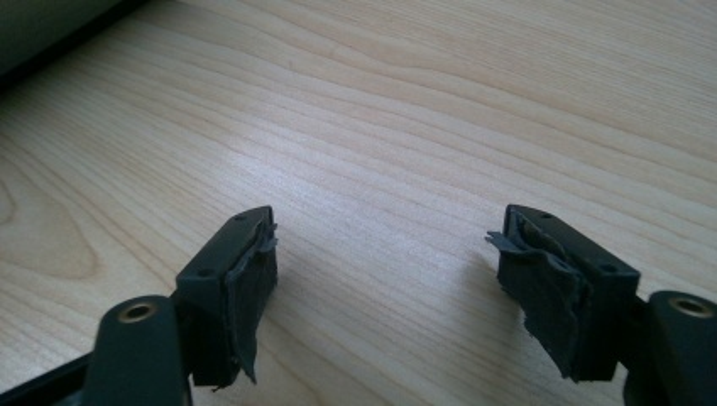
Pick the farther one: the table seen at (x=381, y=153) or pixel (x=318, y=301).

the table seen at (x=381, y=153)

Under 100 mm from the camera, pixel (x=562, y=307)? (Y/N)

Y

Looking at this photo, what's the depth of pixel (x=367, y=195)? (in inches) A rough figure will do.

around 5 in

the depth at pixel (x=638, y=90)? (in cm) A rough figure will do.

around 15 cm

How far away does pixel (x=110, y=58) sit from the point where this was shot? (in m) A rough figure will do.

around 0.16 m

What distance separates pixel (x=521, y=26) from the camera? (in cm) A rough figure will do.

around 17 cm

